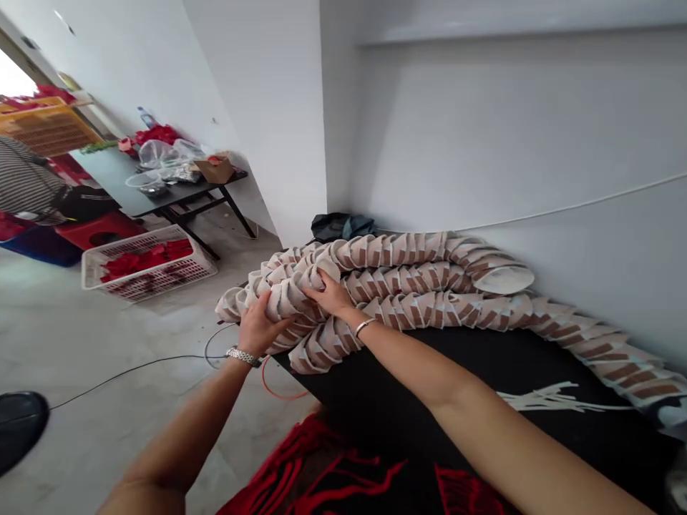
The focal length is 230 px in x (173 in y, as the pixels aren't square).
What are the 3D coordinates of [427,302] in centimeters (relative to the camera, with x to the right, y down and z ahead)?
(20.6, 15.0, 58.6)

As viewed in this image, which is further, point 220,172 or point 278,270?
point 220,172

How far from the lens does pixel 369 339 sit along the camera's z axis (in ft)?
1.220

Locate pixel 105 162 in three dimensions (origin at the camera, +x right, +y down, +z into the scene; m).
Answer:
(-1.377, -0.730, 1.177)

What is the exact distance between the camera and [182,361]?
3.977 feet

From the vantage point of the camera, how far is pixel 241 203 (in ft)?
5.115

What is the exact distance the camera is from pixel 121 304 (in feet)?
4.463

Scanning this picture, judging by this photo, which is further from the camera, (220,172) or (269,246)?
(269,246)

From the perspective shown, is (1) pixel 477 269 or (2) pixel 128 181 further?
(2) pixel 128 181

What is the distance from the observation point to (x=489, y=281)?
25.29 inches

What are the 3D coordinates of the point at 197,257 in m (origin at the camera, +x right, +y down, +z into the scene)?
(-0.903, 0.001, 1.312)

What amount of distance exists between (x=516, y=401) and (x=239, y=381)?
60.4cm

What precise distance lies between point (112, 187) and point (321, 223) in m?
1.178

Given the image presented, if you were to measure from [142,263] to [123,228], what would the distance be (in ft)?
1.344

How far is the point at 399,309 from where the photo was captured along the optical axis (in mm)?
571

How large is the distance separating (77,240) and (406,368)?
206.6 cm

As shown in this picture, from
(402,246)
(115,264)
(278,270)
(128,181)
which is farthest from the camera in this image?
(115,264)

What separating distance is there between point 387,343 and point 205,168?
1150 mm

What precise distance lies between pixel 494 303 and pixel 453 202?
14.69 inches

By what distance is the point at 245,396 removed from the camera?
110.8 centimetres

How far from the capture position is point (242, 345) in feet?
1.246

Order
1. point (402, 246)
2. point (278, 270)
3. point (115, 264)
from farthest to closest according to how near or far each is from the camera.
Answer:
point (115, 264)
point (402, 246)
point (278, 270)

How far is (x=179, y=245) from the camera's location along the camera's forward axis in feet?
4.947
